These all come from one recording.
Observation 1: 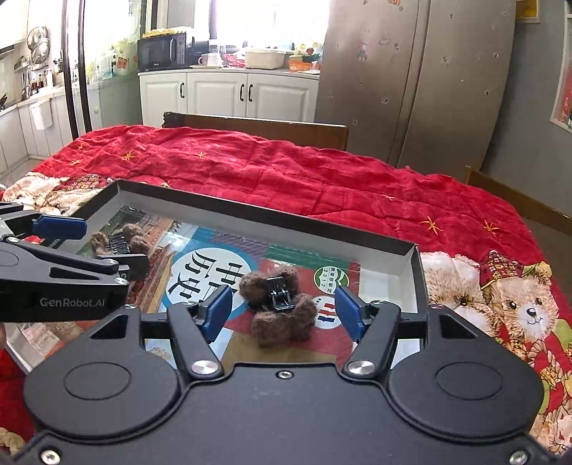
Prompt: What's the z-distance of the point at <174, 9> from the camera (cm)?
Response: 151.3 centimetres

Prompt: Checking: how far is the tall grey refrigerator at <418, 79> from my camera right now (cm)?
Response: 94.8 centimetres

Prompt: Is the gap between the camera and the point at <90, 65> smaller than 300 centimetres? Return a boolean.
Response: true

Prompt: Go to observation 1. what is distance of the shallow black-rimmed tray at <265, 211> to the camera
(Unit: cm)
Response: 23.5 centimetres

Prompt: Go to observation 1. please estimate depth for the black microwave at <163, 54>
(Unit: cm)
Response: 144.7 centimetres

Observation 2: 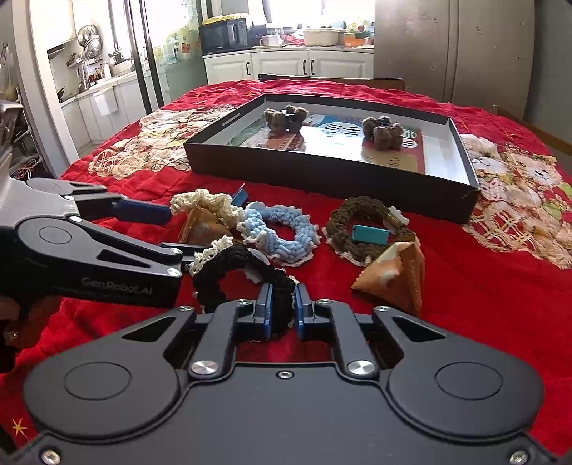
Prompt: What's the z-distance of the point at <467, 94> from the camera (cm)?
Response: 102.4 centimetres

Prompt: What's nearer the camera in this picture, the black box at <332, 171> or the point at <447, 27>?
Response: the black box at <332, 171>

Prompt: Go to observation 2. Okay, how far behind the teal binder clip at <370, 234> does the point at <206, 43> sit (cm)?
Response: 156.0 centimetres

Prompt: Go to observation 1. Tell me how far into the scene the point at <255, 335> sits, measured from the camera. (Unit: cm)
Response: 15.8 centimetres

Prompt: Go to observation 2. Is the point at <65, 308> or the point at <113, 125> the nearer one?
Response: the point at <65, 308>

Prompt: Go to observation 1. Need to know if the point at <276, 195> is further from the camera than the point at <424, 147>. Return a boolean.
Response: false

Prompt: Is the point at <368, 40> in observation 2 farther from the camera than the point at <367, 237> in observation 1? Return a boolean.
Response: true

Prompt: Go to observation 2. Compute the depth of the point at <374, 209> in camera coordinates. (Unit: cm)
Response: 21.4 centimetres

